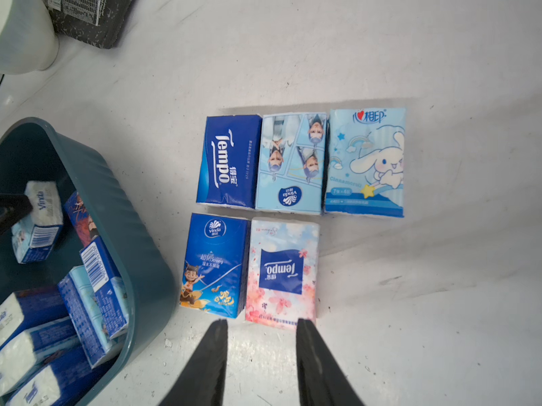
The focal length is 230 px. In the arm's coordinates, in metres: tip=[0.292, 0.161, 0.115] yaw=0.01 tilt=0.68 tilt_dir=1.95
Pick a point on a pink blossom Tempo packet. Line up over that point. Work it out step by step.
Pink blossom Tempo packet: at (282, 263)
Spot straight below the gripper: (291, 295)
Gap right in the image ≈ -0.006 m
Gap up in the image ≈ 0.021 m
Image right, in the arm's axes = (cos(yaw), sin(yaw)) = (cos(0.01), sin(0.01)) = (1.000, 0.010)
Image up, in the arm's axes = (-sin(yaw), cos(yaw)) = (-0.010, 1.000)
Move = gap right · image right + gap up · image up = -0.006 · (1.000, 0.010) + 0.021 · (-0.010, 1.000) = (-0.006, 0.021) m
Goal = tip + move = (0.292, 0.161) + (-0.006, 0.021) = (0.286, 0.182) m
Distance to move = √((-0.006)² + 0.021²) = 0.022 m
Lined up already (within 0.02 m)? 0.022 ≥ 0.02, so no
